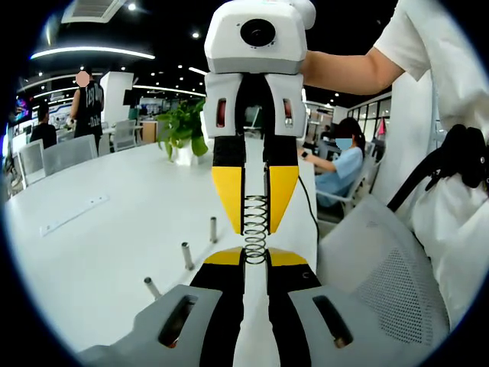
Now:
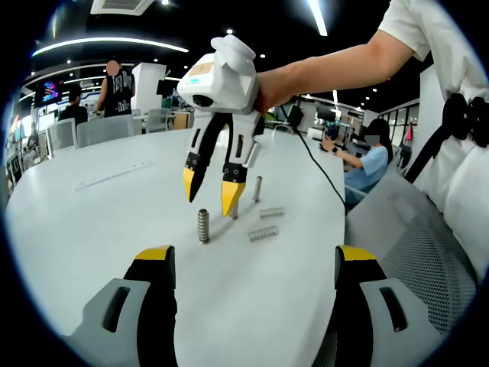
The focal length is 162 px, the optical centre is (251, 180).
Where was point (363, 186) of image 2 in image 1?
[337, 190]
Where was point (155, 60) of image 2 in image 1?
[122, 69]
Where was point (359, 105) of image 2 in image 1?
[328, 102]
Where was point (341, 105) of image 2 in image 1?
[310, 102]
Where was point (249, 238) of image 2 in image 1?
hidden
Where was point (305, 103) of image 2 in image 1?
hidden
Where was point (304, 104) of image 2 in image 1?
hidden
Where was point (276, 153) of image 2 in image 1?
hidden
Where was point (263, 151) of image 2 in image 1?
hidden
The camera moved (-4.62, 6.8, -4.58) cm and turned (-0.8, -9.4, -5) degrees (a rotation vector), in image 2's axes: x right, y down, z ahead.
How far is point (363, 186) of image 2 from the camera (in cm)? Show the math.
In image 1: (337, 190)
Lens distortion: too large to triangulate
Depth: about 98.0 cm
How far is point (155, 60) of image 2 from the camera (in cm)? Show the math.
In image 1: (122, 69)
Lens distortion: too large to triangulate
Depth: about 379.2 cm
